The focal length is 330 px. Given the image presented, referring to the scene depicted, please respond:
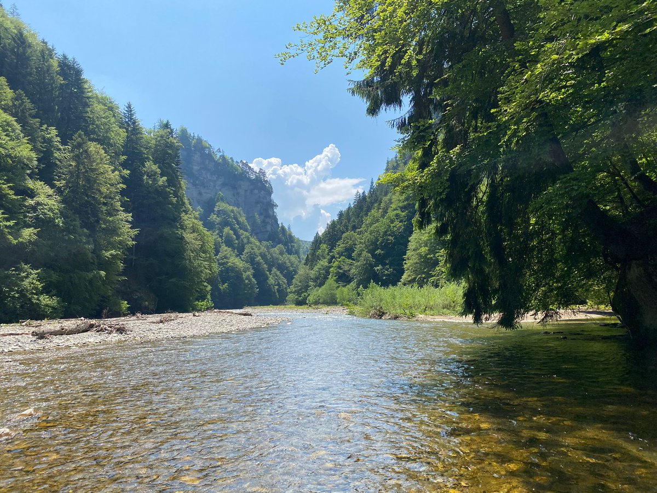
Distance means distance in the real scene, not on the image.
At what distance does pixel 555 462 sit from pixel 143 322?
2777cm

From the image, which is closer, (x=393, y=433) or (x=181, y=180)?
(x=393, y=433)

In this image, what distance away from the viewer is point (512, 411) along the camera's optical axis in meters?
5.64

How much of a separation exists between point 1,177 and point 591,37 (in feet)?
110

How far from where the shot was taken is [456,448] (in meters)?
4.37

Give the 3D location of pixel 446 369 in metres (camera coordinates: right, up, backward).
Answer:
(3.25, -3.39, -9.15)

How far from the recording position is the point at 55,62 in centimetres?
4738

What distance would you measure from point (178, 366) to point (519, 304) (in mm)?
10261

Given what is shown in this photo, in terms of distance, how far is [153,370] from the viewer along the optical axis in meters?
9.69

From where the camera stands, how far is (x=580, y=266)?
973cm

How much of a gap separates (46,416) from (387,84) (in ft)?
43.7

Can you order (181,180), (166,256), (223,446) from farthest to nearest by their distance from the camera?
(181,180) → (166,256) → (223,446)

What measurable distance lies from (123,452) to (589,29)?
9189mm

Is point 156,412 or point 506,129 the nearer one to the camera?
point 156,412

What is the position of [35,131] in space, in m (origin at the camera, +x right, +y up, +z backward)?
(-29.19, 11.44, -33.09)

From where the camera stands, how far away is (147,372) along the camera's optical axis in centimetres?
941

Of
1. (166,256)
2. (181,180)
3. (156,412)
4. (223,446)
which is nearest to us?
(223,446)

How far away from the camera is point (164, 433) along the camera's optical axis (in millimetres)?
5102

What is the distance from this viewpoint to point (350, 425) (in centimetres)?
536

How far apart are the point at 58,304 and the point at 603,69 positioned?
106ft

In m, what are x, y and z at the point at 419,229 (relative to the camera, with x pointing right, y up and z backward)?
(3.20, 0.61, -11.66)

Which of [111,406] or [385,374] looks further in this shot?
[385,374]

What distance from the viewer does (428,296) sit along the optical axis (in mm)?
33750
